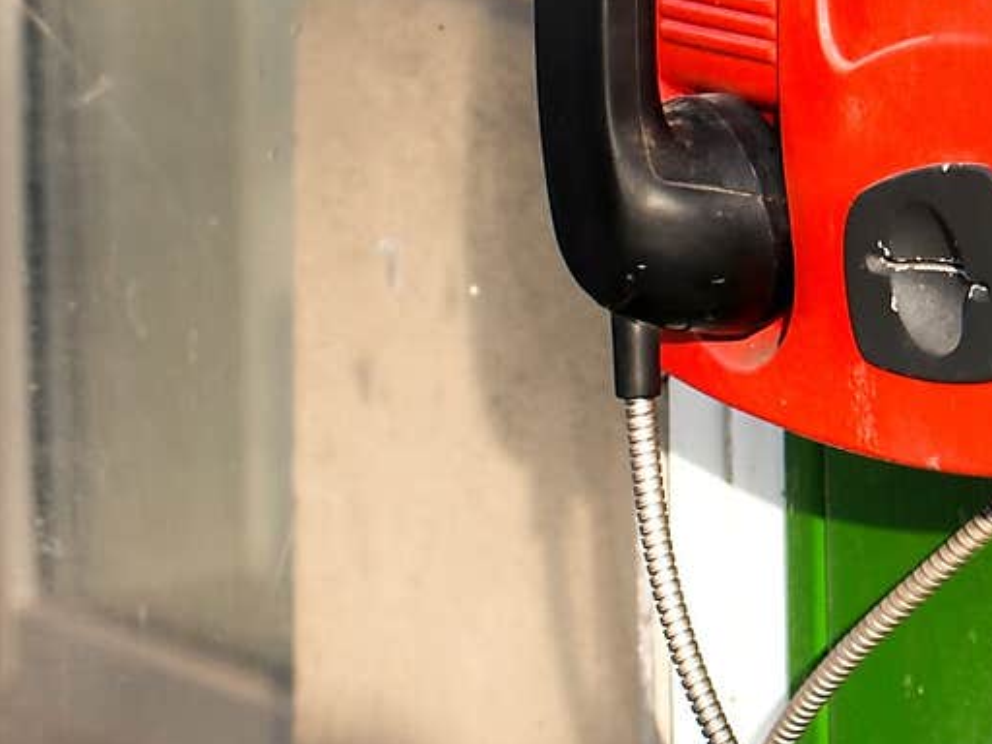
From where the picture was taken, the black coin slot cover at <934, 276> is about 148 cm away.
